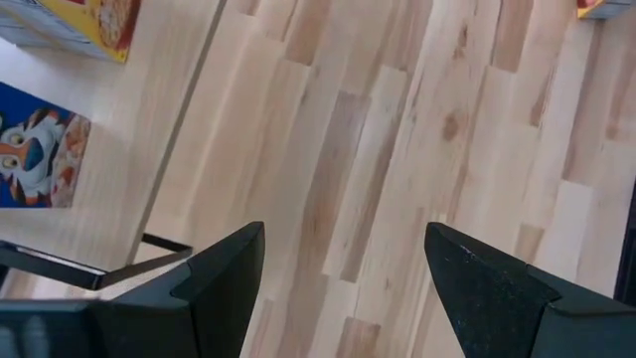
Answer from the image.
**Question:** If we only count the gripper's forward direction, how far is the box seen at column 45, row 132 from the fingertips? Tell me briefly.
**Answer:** 0.115 meters forward.

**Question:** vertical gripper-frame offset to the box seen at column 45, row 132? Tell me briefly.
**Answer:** You need 0.013 meters up.

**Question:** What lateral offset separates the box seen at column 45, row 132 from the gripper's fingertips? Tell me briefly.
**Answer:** Something like 0.195 meters to the left.

